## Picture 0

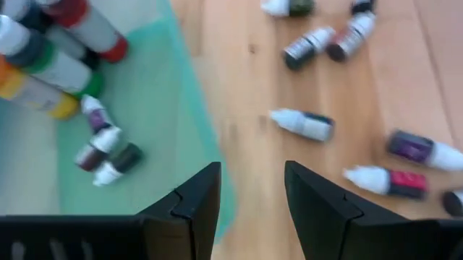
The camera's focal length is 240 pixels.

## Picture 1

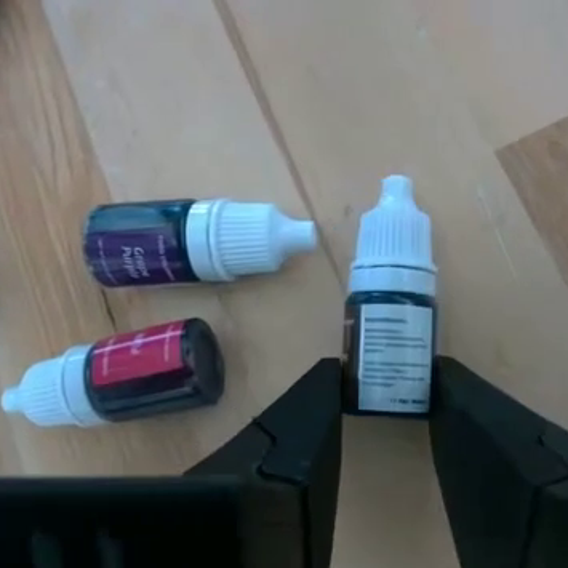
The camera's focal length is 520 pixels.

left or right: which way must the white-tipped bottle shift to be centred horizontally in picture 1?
left

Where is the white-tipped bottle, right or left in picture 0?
right

